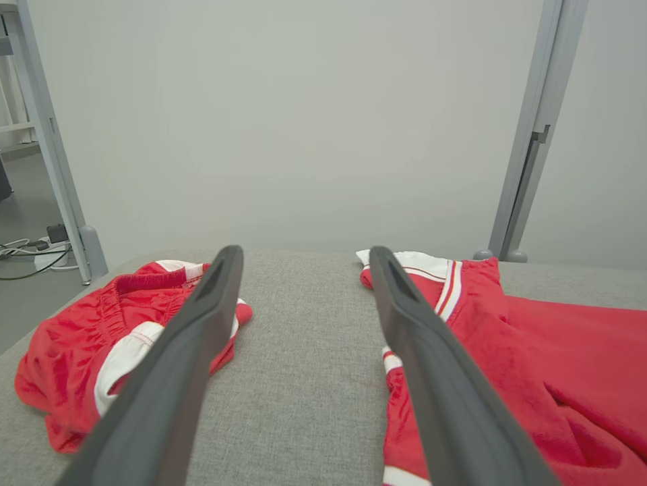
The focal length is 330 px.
What is the distance between the camera and point column 160, row 38 (inches)? Just the number. 23.9
I want to know how far point column 319, row 84 is from the camera. Answer in inches. Just the number. 24.2
Work out whether point column 143, row 233 or point column 479, row 104 is the more distant one. point column 143, row 233
Give me the range from the camera to point column 44, row 144. Answer in inches. Just the number. 29.9
I want to know how far point column 480, row 98 is from the camera. Answer in inches. Just the number. 23.4
In this picture, how far from the camera is point column 437, row 119 (inches)? Just the number. 24.3
